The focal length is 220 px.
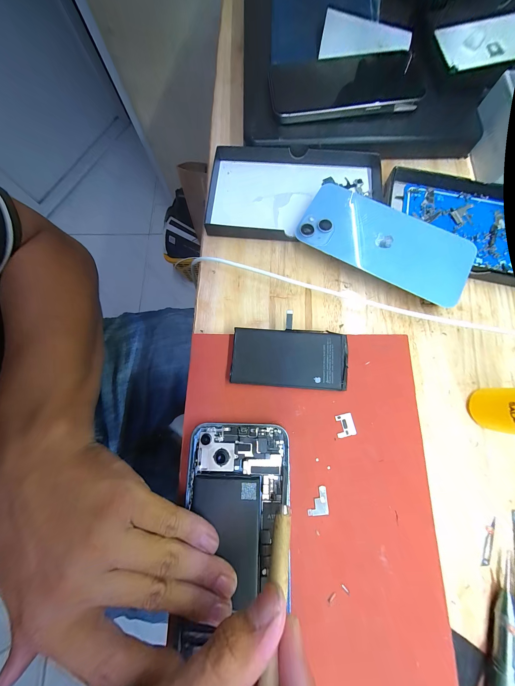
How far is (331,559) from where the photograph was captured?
161 millimetres

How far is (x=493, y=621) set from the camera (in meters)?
0.15

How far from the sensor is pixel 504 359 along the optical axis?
0.20 metres

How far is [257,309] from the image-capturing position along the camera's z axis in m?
0.21

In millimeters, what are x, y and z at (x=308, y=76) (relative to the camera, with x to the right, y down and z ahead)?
(60, -314, 259)

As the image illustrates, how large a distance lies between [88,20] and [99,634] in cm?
135.9

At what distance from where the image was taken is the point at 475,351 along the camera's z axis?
20.1 centimetres

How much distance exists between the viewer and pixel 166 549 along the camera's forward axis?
0.14 meters

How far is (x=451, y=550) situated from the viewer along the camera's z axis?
16.5 cm

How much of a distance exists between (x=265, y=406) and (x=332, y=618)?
0.483 feet

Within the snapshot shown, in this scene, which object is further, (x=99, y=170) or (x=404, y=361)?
(x=99, y=170)

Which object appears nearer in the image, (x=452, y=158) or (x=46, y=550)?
(x=46, y=550)

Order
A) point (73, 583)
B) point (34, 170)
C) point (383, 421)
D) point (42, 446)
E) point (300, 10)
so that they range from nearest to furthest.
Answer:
1. point (73, 583)
2. point (42, 446)
3. point (383, 421)
4. point (300, 10)
5. point (34, 170)

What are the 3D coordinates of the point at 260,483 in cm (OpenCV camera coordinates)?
(0.2, 10.7, 16.8)

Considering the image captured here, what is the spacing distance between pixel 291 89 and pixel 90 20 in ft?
3.11

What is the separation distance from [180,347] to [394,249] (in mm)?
275

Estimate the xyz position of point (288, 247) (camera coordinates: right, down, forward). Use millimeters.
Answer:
(31, -98, 225)

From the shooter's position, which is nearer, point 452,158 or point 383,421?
point 383,421

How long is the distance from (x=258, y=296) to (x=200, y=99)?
0.68m

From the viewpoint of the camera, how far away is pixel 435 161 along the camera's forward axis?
0.25 m

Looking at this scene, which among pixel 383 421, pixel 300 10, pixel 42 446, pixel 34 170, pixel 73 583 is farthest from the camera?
pixel 34 170

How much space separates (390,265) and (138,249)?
1.33m

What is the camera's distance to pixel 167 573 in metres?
0.14
